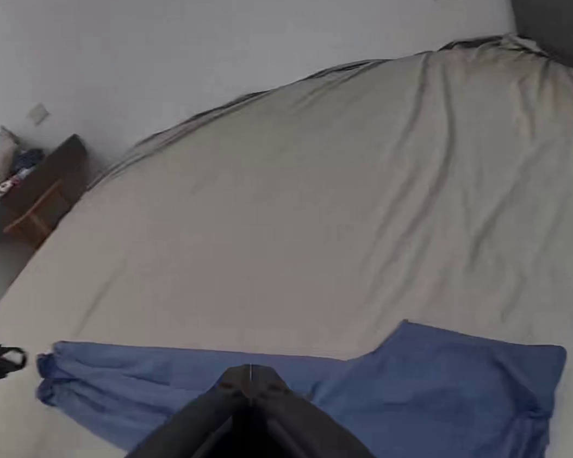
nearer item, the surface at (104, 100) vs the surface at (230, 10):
The surface at (230, 10)
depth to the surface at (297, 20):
41.0 inches
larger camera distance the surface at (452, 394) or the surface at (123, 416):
The surface at (123, 416)
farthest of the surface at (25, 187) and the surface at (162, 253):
The surface at (25, 187)
